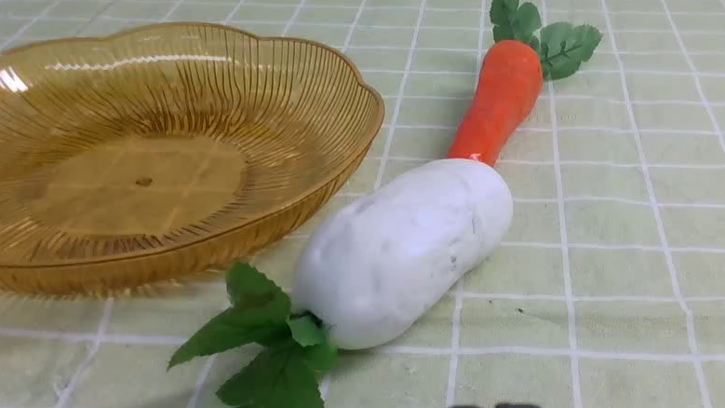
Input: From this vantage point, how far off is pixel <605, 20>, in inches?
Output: 24.8 inches
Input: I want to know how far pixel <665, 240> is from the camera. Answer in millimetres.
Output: 394 millimetres
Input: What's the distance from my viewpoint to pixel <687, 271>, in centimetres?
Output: 37.3 centimetres
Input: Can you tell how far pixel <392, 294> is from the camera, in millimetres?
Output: 318 millimetres
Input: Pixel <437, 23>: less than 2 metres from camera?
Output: Yes
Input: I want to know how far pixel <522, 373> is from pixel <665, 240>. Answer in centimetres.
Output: 11.7 centimetres
